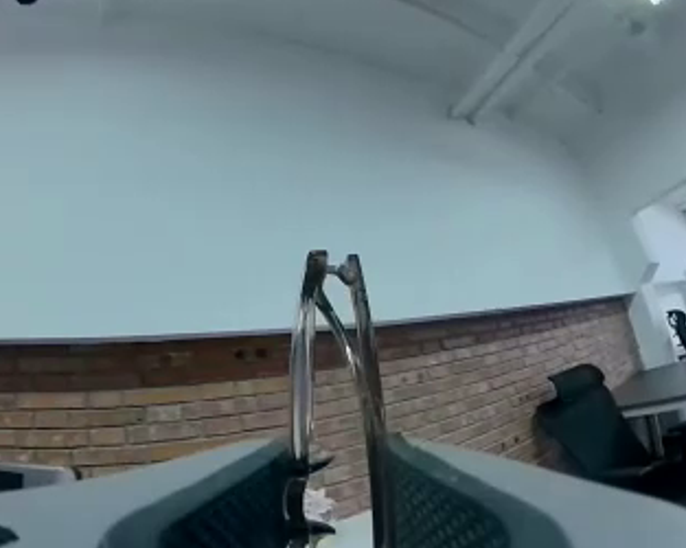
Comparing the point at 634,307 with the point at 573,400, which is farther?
the point at 634,307

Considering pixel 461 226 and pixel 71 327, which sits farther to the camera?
pixel 461 226

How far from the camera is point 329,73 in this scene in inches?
66.33

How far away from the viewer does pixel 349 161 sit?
1473mm

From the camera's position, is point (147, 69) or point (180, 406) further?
point (147, 69)

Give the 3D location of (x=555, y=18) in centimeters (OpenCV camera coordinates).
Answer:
(117.3, -141.0, 136.8)

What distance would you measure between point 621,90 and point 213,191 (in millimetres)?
3463

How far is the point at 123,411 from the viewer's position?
34.46 inches

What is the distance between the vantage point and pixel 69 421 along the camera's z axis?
79.0cm

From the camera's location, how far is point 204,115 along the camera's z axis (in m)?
1.239

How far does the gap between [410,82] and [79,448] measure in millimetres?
2514

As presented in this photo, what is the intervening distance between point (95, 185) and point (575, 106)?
3.504m

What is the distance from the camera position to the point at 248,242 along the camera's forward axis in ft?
3.662

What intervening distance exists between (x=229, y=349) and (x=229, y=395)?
6.11 inches

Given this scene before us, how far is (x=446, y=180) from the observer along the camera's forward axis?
5.622 ft

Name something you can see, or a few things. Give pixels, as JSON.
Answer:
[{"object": "glasses", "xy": [336, 419]}]

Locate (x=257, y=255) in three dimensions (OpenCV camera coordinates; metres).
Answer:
(-0.293, -0.063, 1.111)

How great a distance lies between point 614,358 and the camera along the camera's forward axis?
203.6cm
